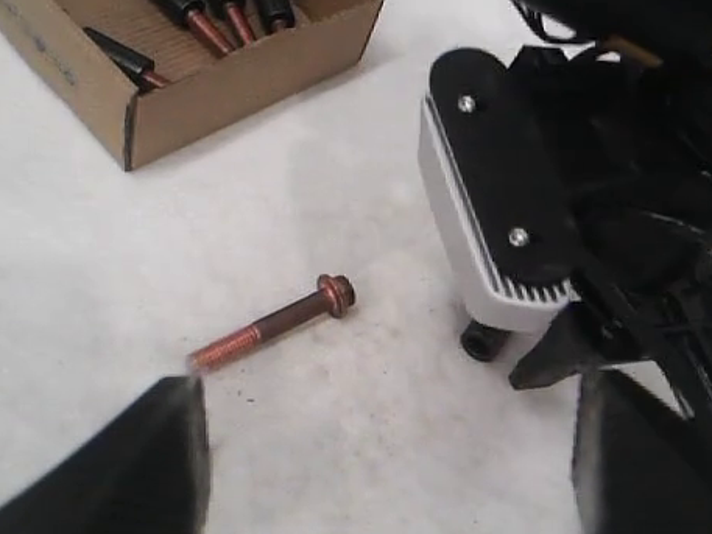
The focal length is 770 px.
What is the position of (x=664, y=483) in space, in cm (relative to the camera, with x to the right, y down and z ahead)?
(3.5, 2.4, 8.8)

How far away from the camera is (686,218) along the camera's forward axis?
21.4cm

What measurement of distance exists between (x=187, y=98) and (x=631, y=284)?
0.619ft

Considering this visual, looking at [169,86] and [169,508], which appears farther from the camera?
[169,86]

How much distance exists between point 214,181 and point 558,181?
175mm

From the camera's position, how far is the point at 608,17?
18.1 centimetres

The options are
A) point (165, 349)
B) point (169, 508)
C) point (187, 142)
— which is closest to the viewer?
point (169, 508)

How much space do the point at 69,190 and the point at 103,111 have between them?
3.6cm

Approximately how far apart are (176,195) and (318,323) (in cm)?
8.2

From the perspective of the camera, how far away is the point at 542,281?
8.21 inches

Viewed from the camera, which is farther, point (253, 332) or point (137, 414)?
point (253, 332)

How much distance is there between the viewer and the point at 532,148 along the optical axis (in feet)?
0.707

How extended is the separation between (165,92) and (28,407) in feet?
0.409

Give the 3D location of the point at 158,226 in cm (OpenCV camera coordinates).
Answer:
(-8.2, -1.7, 32.1)

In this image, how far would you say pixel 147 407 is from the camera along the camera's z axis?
0.106 metres

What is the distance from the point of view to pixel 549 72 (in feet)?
0.730

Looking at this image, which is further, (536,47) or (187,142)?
(187,142)

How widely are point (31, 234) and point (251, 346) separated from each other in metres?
0.096

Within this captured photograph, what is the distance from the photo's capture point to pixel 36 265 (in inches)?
11.77

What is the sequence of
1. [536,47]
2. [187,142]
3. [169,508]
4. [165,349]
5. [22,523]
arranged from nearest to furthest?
[22,523]
[169,508]
[536,47]
[165,349]
[187,142]

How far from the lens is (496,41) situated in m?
0.442

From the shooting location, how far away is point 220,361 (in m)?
0.296

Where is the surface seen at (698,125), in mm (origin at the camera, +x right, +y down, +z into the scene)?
(91, -38, 200)
